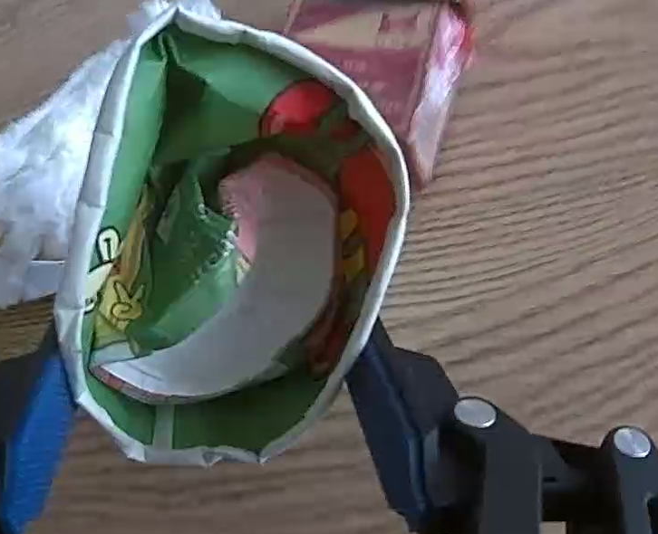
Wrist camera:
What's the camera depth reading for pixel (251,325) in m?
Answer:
0.113 meters or so.
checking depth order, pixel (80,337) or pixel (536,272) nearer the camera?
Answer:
Pretty sure it's pixel (80,337).
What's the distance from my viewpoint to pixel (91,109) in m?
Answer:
Roughly 0.159 meters.
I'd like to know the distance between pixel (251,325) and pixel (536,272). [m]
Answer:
Somewhere around 0.084 meters.
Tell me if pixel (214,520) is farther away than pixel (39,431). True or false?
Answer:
true
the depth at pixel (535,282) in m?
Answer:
0.150 meters.
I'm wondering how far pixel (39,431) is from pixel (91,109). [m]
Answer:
Approximately 0.117 meters.
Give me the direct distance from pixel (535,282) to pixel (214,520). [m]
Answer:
I'd say 0.108 meters.
